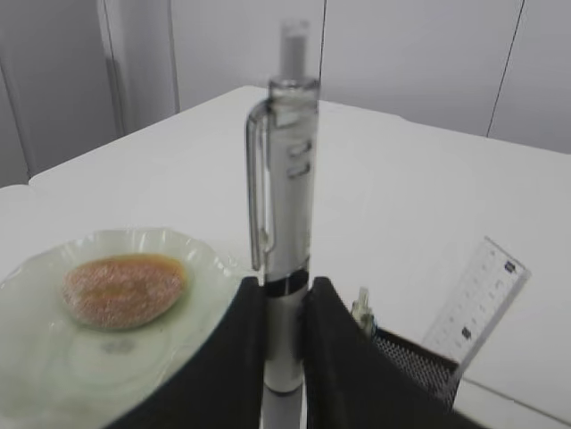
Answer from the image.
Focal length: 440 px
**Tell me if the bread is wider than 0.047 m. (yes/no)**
yes

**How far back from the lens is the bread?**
0.418 m

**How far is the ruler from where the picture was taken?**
0.249 m

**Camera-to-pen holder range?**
0.293 m

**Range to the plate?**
0.426 m

